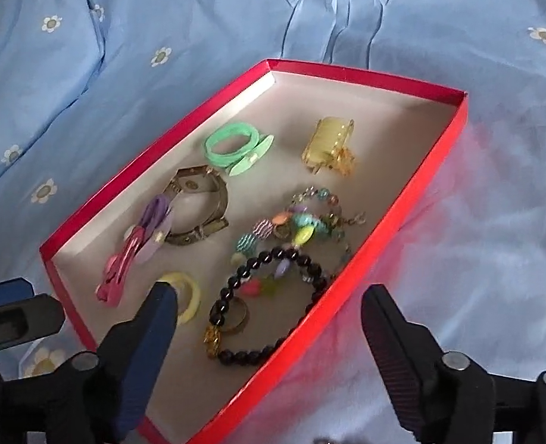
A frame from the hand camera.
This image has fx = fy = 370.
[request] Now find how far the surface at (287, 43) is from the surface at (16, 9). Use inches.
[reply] 27.0 inches
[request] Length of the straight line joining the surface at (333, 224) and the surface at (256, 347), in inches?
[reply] 3.3 inches
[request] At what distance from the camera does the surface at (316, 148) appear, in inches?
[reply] 9.3 inches
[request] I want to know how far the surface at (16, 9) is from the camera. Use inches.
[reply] 23.2 inches
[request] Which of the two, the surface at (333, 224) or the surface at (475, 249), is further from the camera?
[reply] the surface at (333, 224)
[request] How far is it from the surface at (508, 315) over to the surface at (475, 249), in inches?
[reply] 1.7 inches
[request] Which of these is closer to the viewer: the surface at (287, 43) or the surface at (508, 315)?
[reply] the surface at (508, 315)
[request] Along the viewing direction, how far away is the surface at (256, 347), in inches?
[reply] 7.1 inches
